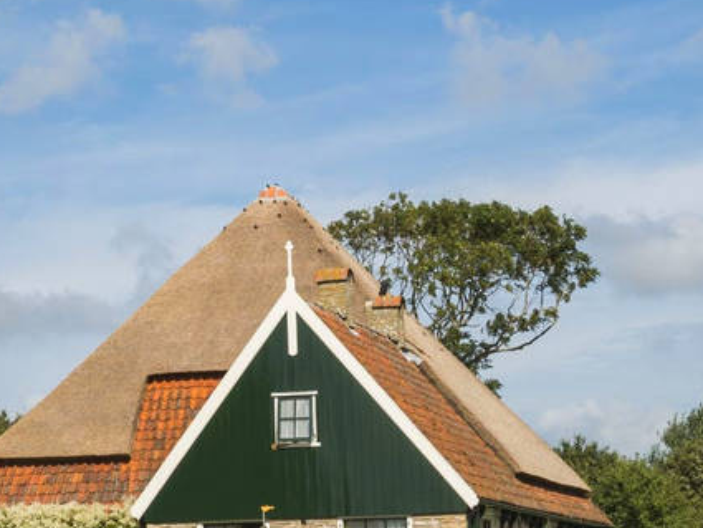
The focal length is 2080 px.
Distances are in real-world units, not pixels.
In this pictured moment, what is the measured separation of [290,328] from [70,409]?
7.55 metres

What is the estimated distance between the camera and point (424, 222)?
70641 mm

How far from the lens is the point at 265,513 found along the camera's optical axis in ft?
123

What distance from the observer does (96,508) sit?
3847 cm

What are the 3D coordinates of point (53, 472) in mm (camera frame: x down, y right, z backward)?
(4230, -5981, -41927)

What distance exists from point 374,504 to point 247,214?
52.2ft

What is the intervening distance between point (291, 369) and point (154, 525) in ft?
12.4

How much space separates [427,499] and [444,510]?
0.36 metres

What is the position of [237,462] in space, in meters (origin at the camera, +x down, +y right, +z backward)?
(3.57, -2.04, -37.73)

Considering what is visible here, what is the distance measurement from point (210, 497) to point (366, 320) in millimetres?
9279

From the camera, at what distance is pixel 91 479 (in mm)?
41406

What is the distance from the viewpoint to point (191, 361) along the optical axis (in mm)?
44679

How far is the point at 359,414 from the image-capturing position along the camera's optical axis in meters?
37.3

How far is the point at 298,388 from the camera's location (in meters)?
37.8

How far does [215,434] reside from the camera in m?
37.9

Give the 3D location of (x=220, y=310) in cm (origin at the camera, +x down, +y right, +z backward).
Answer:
(103, -291, -4687)

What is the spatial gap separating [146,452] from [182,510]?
435 cm

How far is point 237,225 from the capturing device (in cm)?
5123
